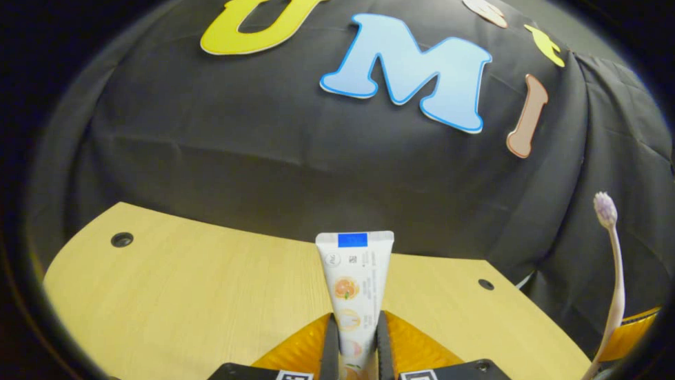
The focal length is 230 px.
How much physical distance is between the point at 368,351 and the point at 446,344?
0.990ft

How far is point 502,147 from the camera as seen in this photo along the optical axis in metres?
0.507

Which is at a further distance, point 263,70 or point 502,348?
point 263,70

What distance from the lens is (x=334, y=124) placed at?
460 mm

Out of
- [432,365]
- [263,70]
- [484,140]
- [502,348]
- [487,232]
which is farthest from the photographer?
[487,232]

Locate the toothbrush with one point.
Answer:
(618, 306)

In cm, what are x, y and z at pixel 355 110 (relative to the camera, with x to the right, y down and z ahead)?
(3.5, -20.0, 45.4)

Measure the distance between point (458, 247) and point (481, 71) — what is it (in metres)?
0.619

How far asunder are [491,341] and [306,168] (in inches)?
23.06

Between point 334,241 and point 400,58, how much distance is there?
516 millimetres

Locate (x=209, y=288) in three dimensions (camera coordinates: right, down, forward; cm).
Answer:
(-21.3, 17.1, 28.0)

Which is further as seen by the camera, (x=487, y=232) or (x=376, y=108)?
(x=487, y=232)

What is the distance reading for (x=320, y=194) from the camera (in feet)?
1.662

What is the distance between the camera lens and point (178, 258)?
319 millimetres

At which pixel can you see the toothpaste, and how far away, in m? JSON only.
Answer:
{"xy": [354, 285], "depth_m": 0.097}

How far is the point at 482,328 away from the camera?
297mm

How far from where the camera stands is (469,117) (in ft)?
1.551

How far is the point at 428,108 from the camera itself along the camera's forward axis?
461 millimetres

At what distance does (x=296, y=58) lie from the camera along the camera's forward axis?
40.1cm
